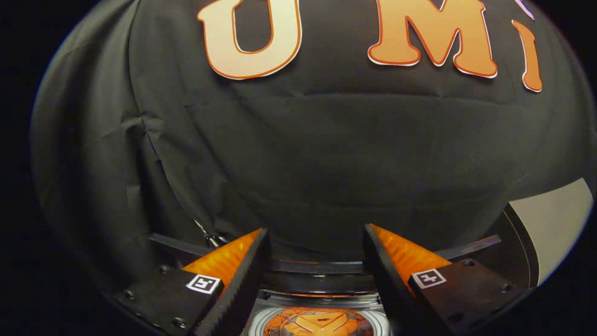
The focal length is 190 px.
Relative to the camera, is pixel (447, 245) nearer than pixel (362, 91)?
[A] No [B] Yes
[A] No
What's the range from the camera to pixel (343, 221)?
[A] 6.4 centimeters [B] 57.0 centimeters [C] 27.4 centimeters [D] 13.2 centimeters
[B] 57.0 centimeters
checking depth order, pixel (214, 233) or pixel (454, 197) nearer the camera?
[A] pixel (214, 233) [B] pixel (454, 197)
[B] pixel (454, 197)
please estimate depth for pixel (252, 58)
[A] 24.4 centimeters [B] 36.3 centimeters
[B] 36.3 centimeters
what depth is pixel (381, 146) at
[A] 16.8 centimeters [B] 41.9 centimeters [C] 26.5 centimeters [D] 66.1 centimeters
[B] 41.9 centimeters
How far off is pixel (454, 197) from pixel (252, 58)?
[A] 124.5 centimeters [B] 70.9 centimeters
[B] 70.9 centimeters
